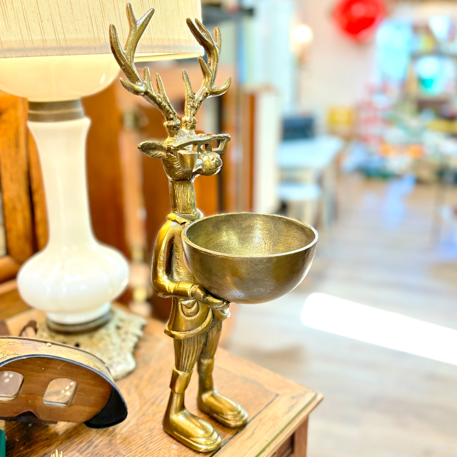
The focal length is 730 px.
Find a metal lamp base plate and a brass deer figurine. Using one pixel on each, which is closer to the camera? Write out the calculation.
Metal lamp base plate: at (105, 340), depth ≈ 119.8 cm
Brass deer figurine: at (167, 250), depth ≈ 95.3 cm
Comparison: 95.3 < 119.8
Closer: brass deer figurine
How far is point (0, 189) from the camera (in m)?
1.326
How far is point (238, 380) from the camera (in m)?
1.143
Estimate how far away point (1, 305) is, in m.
1.358
